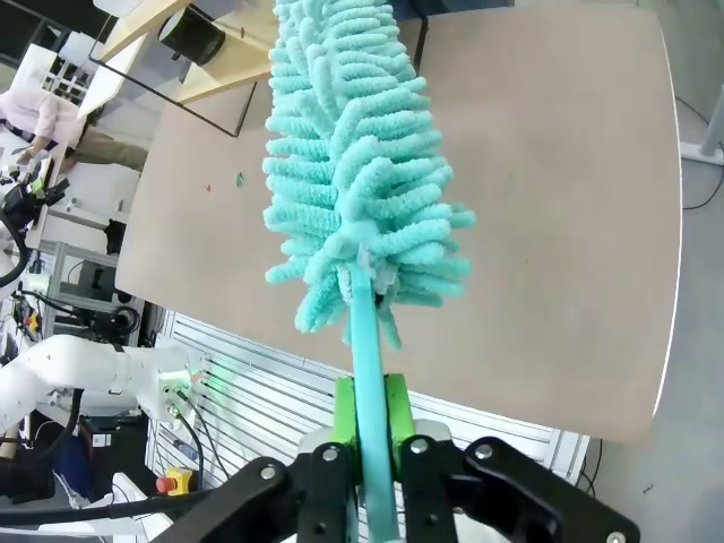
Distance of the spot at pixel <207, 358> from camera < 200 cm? yes
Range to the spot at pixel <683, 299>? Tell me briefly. The camera sees the spot at pixel <683, 299> at a depth of 95.1 cm.
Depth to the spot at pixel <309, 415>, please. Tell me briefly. From the lens, the spot at pixel <309, 415> is about 69.0 cm away.
